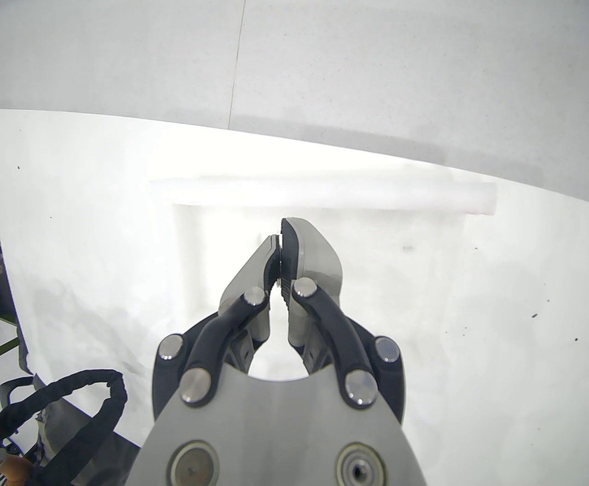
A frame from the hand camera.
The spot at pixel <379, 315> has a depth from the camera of 194 mm.
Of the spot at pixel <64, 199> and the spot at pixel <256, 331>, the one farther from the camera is the spot at pixel <64, 199>.
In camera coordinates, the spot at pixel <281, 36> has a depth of 681 mm.
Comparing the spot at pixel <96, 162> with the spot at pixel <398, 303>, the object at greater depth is the spot at pixel <96, 162>.
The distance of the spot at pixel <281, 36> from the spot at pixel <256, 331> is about 894 mm.
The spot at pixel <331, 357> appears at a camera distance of 67 mm.
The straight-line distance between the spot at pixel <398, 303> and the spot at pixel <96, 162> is 362 mm.
